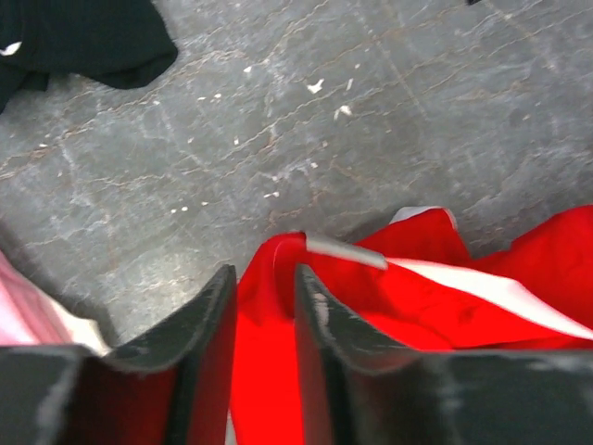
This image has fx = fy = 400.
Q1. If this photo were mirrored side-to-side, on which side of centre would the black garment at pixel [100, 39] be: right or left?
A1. Right.

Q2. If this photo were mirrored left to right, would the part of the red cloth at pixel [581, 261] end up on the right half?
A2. No.

